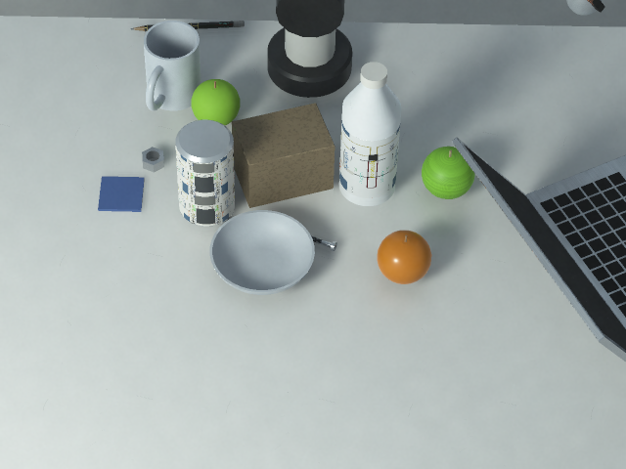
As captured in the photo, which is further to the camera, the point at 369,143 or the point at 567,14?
the point at 567,14

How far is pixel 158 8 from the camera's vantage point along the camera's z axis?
11.089 ft

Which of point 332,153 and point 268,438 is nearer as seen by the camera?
point 268,438

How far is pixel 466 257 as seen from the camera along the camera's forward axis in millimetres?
2217

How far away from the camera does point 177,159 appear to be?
2.174 m

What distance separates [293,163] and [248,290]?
0.565 ft

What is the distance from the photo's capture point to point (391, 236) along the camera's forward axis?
7.106 feet

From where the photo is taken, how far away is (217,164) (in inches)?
84.80

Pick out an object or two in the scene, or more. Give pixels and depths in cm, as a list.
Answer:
- nut (153,154): 230.0 cm
- can (205,172): 215.8 cm

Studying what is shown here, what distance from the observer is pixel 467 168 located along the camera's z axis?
2.236 m

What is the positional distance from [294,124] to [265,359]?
0.965 ft

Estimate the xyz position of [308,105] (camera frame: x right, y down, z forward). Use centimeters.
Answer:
(-0.5, -15.4, 225.7)

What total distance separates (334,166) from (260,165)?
96 millimetres

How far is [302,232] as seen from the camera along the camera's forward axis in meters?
2.204

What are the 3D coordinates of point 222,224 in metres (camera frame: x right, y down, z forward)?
(-0.107, -0.012, 2.242)

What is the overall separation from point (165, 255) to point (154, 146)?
0.561ft

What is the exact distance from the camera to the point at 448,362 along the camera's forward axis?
2123mm
